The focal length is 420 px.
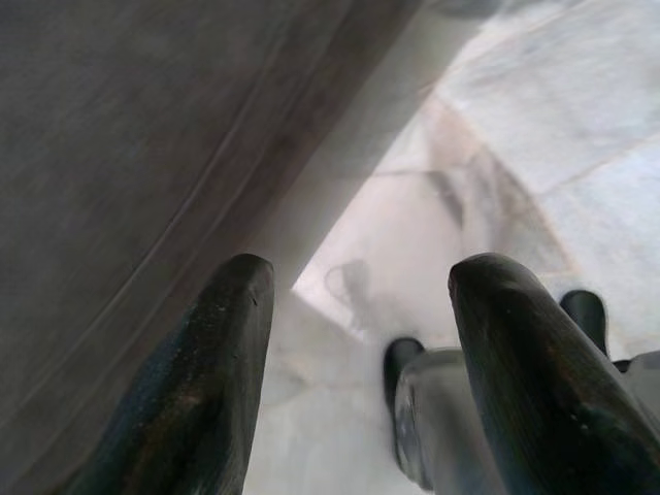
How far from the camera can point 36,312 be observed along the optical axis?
225 millimetres

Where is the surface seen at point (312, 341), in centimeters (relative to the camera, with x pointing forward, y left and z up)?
(63.7, 3.2, -14.6)

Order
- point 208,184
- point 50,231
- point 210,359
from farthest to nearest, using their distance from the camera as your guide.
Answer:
point 208,184 → point 50,231 → point 210,359

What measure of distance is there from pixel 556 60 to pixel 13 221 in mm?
726

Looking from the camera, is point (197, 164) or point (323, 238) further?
point (323, 238)

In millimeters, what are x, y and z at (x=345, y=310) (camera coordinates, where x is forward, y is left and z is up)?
(638, -18, -99)

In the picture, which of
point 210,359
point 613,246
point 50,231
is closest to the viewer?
point 210,359

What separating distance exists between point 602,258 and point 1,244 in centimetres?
70.0

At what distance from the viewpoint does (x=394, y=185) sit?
646 mm

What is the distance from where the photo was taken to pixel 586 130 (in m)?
0.640

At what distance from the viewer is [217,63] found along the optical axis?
234mm

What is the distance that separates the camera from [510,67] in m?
0.654

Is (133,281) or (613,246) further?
(613,246)

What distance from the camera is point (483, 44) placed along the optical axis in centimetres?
65.9

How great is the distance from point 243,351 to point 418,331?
1.923ft

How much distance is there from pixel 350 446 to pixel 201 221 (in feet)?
1.588

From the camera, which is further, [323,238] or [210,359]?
[323,238]

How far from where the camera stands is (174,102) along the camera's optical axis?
0.228 metres

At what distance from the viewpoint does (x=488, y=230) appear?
0.634 meters

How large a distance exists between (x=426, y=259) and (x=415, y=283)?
0.040 meters

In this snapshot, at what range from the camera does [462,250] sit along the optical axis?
24.96 inches

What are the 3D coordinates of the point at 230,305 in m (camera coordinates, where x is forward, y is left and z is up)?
(0.073, 0.018, -0.011)

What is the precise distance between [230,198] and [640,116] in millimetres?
664
